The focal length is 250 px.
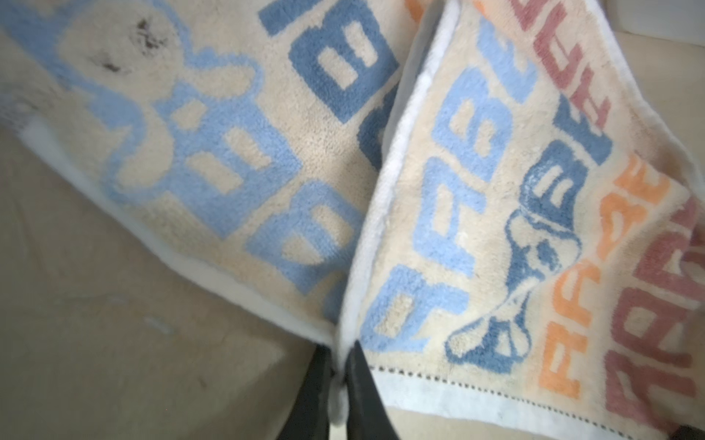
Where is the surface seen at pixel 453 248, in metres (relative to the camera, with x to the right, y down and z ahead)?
(0.049, 0.014, 0.106)

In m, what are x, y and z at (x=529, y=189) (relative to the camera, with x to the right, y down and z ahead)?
(0.093, -0.011, 0.121)

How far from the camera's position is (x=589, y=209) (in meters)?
0.138

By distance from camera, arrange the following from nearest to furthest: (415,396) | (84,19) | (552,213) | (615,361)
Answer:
(84,19)
(415,396)
(552,213)
(615,361)

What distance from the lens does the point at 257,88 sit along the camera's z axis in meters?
0.086

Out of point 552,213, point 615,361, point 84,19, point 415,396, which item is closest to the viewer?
point 84,19

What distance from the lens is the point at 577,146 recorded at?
0.448ft

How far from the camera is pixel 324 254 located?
9.6 centimetres

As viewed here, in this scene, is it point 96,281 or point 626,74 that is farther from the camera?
point 626,74

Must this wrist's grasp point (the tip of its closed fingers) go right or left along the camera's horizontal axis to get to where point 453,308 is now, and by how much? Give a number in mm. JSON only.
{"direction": "right", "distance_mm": 50}

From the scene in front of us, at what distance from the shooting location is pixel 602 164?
0.475 ft

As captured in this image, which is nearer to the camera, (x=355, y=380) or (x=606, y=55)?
(x=355, y=380)

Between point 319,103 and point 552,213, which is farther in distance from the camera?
point 552,213

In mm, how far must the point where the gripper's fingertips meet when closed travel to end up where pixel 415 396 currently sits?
42

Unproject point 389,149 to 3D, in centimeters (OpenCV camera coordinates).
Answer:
(1.9, -2.3, 9.6)

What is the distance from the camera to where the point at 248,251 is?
0.088m

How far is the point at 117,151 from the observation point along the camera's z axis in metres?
0.072

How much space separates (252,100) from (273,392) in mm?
99

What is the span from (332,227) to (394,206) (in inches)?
1.01

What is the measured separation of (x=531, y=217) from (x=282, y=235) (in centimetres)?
12.0

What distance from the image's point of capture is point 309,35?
0.091m

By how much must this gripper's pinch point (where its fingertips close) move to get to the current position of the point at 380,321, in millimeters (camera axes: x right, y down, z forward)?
(17, -11, 4)

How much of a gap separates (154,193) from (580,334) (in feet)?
0.738

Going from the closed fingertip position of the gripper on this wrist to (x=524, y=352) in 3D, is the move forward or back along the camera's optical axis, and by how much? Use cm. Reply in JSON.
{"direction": "forward", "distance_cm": 3.4}

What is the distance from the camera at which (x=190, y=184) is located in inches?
3.12

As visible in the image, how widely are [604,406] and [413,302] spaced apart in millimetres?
156

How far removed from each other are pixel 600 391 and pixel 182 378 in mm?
226
